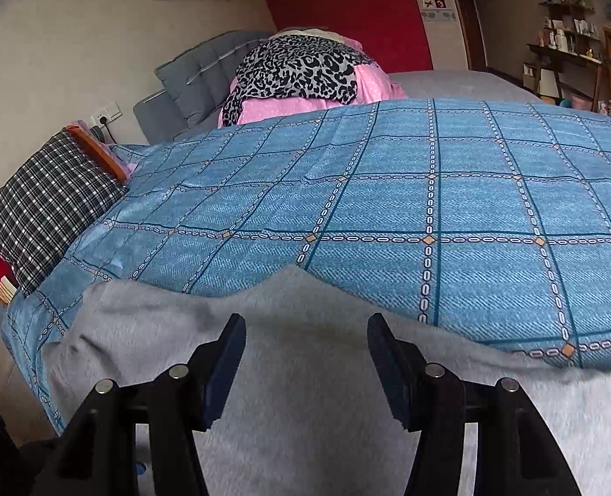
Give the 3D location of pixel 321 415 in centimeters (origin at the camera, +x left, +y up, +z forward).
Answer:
(-1.0, -10.2, 14.0)

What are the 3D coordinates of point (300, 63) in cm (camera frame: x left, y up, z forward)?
(1.9, 72.6, 87.2)

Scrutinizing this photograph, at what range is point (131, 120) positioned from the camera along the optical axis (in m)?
1.082

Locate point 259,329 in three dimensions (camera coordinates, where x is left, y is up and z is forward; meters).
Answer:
(0.036, -0.063, 0.200)

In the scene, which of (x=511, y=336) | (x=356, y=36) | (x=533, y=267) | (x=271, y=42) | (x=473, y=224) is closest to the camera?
(x=511, y=336)

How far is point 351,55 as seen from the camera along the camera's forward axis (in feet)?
2.939

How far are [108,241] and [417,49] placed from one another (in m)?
3.454

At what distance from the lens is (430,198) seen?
0.299m

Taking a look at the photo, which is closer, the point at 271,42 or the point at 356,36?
the point at 271,42

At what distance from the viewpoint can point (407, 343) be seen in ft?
0.292

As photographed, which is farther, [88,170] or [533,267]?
[88,170]

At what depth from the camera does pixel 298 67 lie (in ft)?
2.872

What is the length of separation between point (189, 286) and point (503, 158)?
1.597 ft

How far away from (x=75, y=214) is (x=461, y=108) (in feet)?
3.289

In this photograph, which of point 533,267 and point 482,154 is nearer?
point 533,267

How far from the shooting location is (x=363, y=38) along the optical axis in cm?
242.7

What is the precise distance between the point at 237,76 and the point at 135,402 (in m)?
1.686

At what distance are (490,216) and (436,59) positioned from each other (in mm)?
3498

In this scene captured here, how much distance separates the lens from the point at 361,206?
0.324m

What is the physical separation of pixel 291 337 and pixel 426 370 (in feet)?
0.418

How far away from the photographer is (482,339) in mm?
159

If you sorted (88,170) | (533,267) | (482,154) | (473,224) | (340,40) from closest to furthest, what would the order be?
(533,267), (473,224), (482,154), (88,170), (340,40)

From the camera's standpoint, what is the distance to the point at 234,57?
150.1 cm
